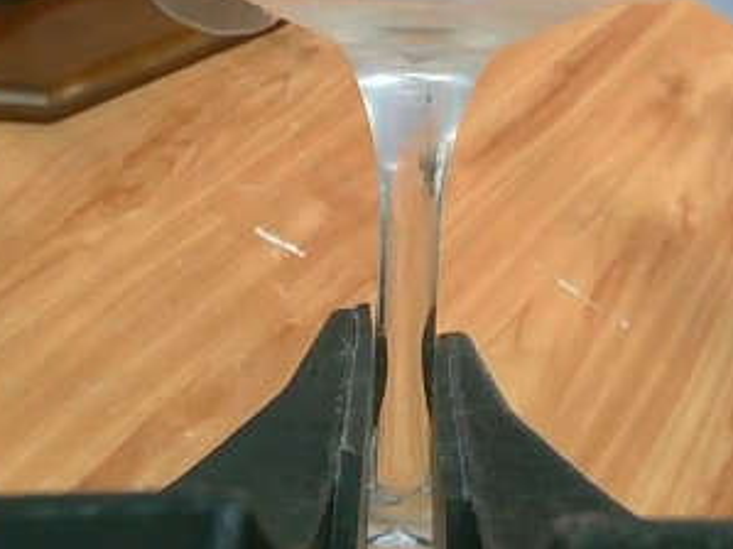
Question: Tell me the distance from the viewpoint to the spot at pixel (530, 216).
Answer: 19.4 in or so.

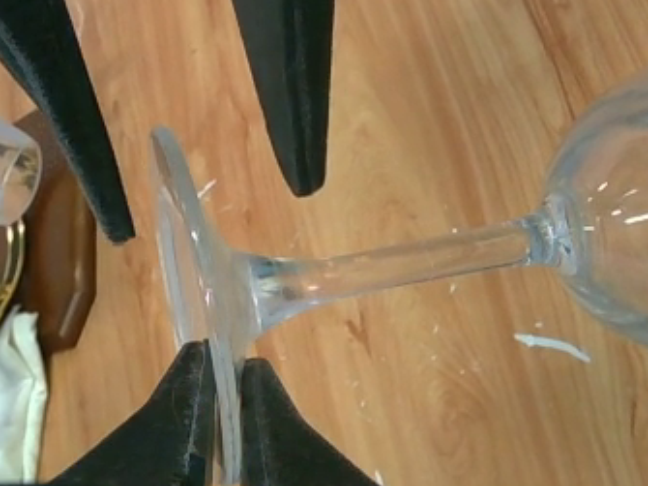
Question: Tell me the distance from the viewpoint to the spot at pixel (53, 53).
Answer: 4.1 in or so.

